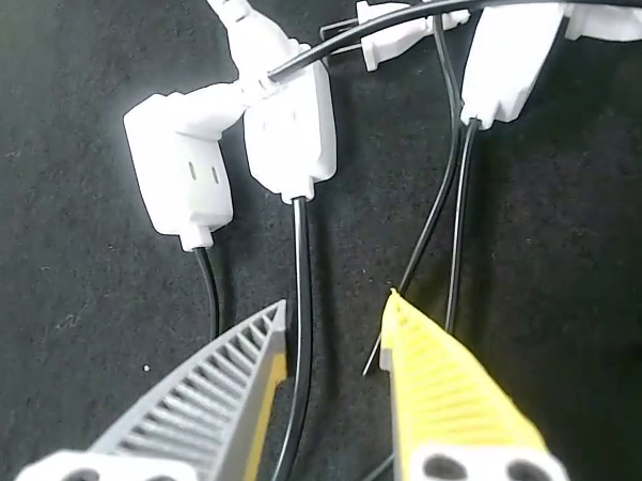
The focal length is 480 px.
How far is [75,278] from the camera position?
0.727 feet

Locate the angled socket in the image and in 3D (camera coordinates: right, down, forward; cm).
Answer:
[182, 177], at (-5.1, -2.3, 17.9)

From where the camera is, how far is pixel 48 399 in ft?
0.69

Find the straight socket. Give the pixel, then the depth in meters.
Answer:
(295, 125), 0.170 meters

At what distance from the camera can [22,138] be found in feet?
0.87

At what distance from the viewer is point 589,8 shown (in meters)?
0.14

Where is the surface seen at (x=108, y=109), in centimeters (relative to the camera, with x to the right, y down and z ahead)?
(-10.6, -6.5, 24.3)

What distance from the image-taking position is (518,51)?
0.459 feet

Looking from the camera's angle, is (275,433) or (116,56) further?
(116,56)

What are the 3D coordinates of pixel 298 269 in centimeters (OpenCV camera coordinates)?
(-0.8, 1.0, 17.2)

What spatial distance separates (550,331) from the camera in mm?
138

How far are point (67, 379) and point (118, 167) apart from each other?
0.10 meters

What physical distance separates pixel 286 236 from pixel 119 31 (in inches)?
6.32

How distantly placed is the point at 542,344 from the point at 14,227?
24.9 centimetres

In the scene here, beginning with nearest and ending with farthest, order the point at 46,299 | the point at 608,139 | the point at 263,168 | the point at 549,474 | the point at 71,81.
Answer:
the point at 549,474 → the point at 608,139 → the point at 263,168 → the point at 46,299 → the point at 71,81

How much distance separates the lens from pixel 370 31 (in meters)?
0.16

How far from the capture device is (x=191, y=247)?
184mm

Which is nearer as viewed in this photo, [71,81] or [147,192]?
[147,192]

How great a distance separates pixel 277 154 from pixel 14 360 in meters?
0.16

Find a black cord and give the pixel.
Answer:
(301, 263)
